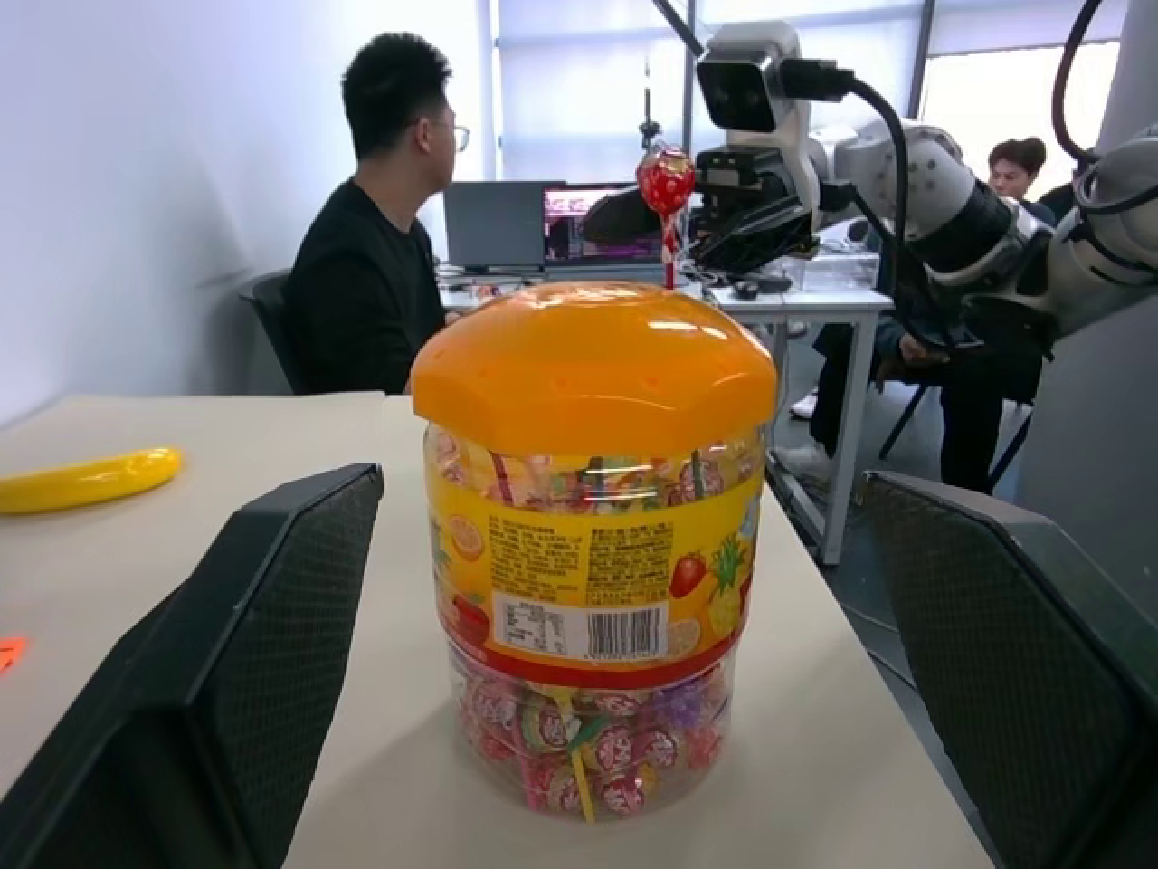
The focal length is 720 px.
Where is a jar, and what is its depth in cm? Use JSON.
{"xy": [597, 411], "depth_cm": 22.1}
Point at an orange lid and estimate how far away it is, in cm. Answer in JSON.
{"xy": [576, 366], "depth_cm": 22.3}
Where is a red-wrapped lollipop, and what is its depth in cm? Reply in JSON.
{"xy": [664, 172], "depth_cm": 33.0}
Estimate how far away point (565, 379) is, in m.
0.223
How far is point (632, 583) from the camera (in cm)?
24.0
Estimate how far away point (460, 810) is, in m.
0.303
